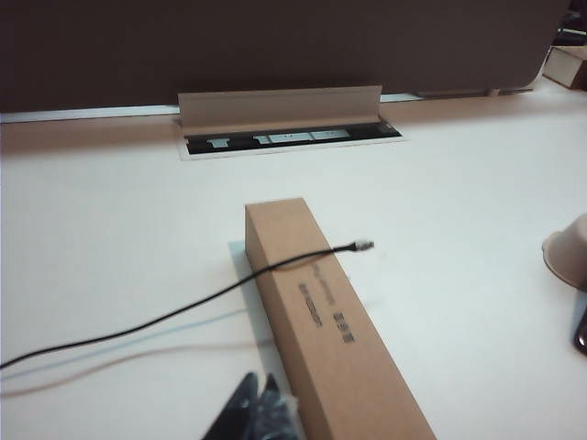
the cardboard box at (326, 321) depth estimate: 33.1 cm
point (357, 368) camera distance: 30.1 cm
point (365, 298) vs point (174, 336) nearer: Point (174, 336)
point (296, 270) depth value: 37.0 cm
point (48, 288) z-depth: 41.0 cm
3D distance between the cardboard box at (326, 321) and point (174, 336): 14.8 cm
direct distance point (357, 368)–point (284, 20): 56.8 cm
